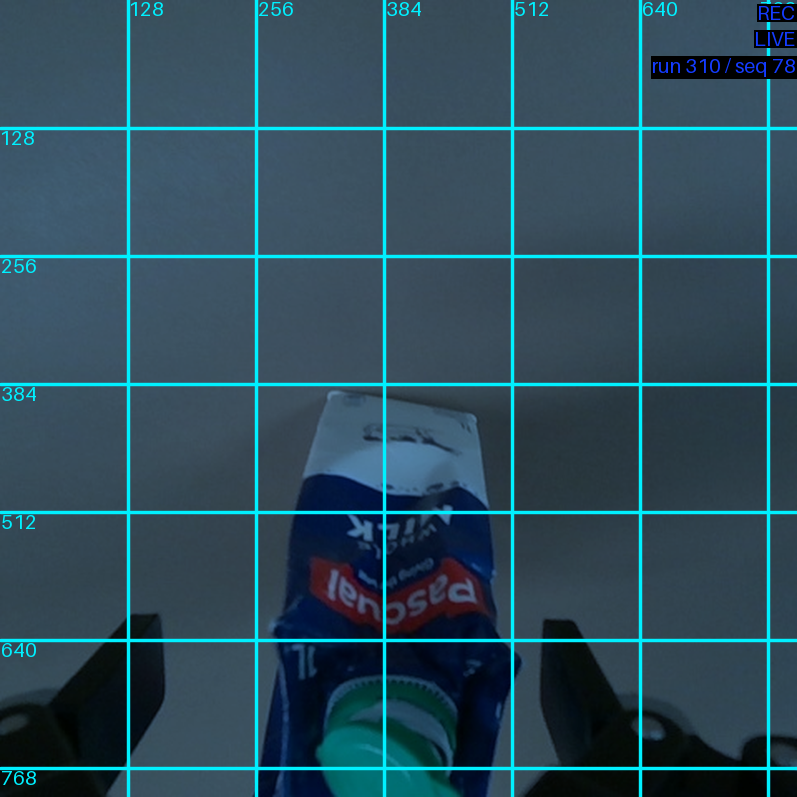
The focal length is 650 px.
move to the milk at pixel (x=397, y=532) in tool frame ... Right 0.4 in, up 0.6 in, forward 1.4 in.
